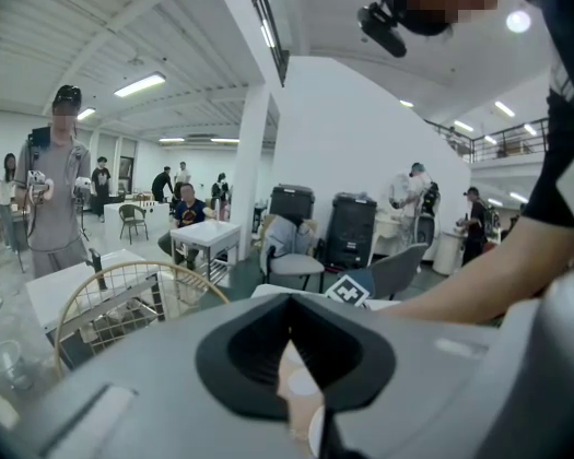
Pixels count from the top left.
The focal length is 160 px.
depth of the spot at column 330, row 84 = 222 cm
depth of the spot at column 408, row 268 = 90 cm
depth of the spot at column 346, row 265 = 207 cm
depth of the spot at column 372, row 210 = 190 cm
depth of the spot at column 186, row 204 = 203 cm
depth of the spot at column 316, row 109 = 237 cm
